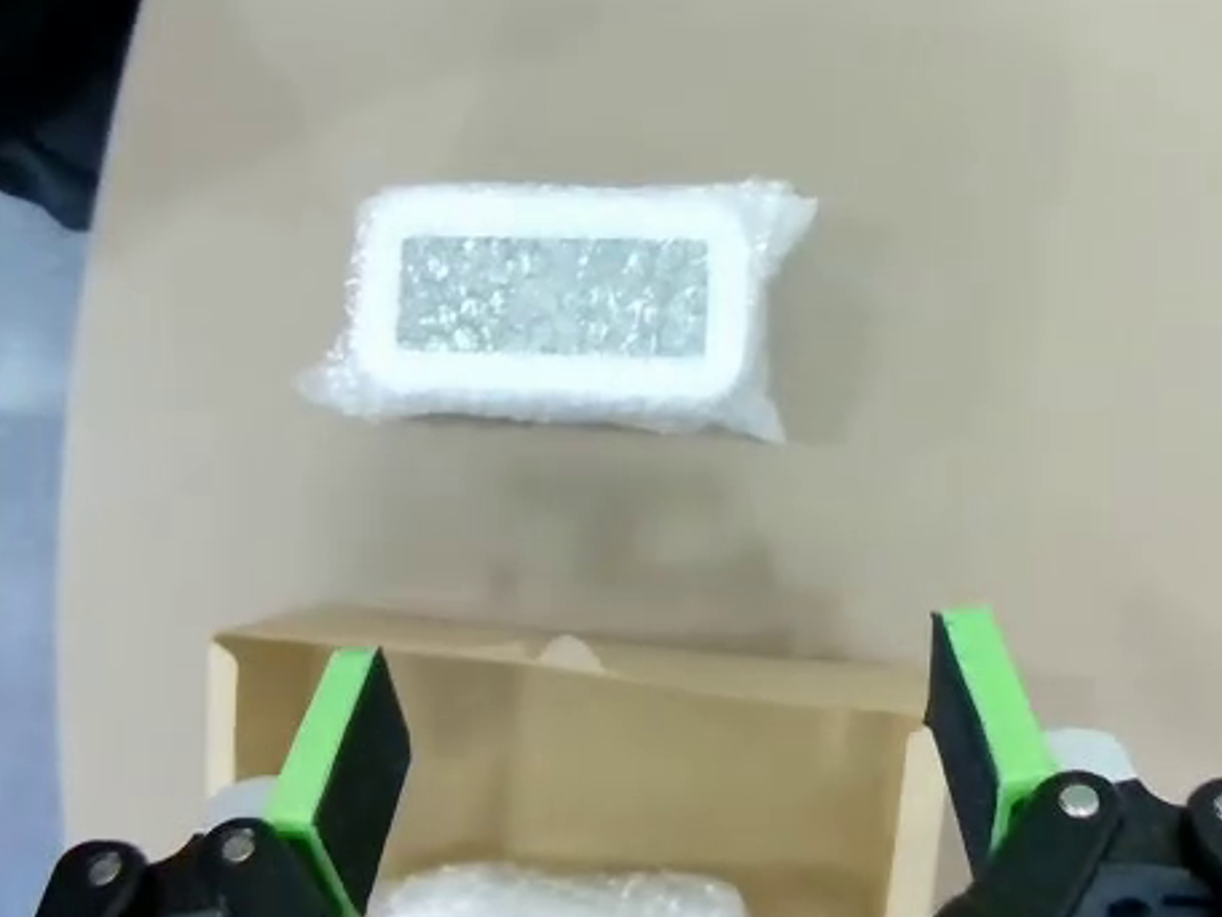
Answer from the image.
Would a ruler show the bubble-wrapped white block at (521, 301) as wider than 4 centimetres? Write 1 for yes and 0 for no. 1
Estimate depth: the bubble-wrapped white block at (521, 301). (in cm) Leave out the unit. 33.1
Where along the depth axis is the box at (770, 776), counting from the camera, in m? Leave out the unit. 0.361
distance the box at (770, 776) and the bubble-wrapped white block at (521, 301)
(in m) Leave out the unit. 0.207
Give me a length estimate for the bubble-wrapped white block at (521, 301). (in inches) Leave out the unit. 5.8
